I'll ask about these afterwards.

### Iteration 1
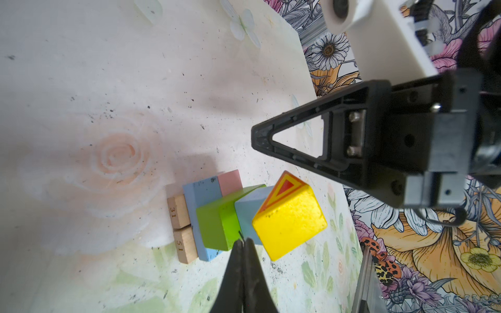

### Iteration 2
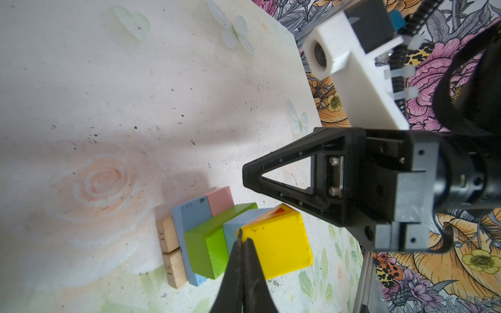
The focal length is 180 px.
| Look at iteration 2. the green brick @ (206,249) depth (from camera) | 11.9 cm |

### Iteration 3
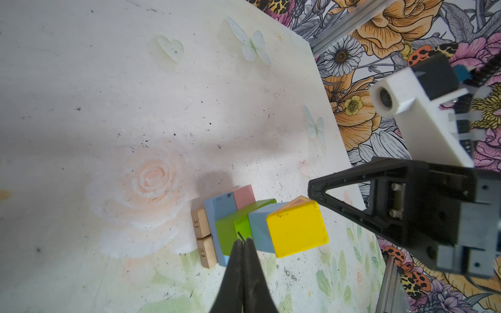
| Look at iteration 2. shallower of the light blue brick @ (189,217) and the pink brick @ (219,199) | The light blue brick |
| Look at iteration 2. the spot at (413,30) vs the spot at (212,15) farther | The spot at (212,15) |
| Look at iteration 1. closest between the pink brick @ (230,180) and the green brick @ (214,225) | The green brick |
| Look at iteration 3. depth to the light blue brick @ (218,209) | 17.2 cm |
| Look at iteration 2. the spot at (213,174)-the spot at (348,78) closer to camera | The spot at (348,78) |
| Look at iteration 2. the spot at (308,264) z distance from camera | 9.8 cm |
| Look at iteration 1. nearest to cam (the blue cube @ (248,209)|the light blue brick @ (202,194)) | The blue cube |
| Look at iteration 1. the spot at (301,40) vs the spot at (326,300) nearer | The spot at (326,300) |
